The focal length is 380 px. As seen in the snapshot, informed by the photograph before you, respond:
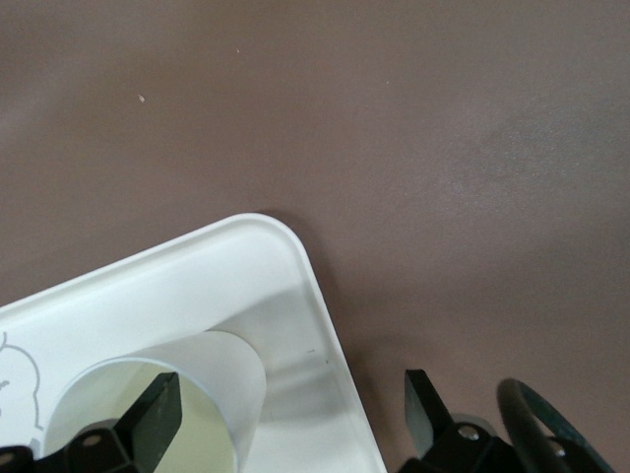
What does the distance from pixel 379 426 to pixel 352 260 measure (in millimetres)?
94

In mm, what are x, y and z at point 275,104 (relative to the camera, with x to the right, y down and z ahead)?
(-24, -77, 219)

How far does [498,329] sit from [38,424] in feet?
0.923

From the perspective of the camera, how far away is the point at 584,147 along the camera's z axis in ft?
0.656

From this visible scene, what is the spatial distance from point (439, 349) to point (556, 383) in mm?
63

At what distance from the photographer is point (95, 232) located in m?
0.231

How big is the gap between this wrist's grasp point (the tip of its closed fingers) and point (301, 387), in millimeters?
56

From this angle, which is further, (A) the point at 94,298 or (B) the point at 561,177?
(A) the point at 94,298

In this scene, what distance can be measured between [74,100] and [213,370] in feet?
0.624

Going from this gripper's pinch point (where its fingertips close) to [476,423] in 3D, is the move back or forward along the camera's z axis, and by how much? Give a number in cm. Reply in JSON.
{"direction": "back", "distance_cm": 5.8}

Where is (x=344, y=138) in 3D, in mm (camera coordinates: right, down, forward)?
(15, -56, 214)

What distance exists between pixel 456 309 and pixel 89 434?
174 mm

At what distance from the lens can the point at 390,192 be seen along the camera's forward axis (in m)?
0.212

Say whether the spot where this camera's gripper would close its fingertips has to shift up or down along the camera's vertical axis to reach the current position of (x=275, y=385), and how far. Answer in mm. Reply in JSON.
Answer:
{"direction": "down", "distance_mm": 24}

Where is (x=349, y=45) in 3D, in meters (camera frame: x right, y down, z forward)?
(0.018, -0.108, 0.214)

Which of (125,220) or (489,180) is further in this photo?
(125,220)

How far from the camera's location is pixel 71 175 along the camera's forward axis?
23.3cm

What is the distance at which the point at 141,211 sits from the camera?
22.8 centimetres

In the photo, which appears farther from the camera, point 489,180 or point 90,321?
point 90,321

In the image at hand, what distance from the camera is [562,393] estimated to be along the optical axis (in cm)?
20.1

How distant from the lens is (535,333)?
203 millimetres

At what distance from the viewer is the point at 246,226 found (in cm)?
21.5

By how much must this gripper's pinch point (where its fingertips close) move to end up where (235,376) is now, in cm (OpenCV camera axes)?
(-2.6, 0.3, 0.8)

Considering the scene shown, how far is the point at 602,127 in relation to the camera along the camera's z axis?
199 mm

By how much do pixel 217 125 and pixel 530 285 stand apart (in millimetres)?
197
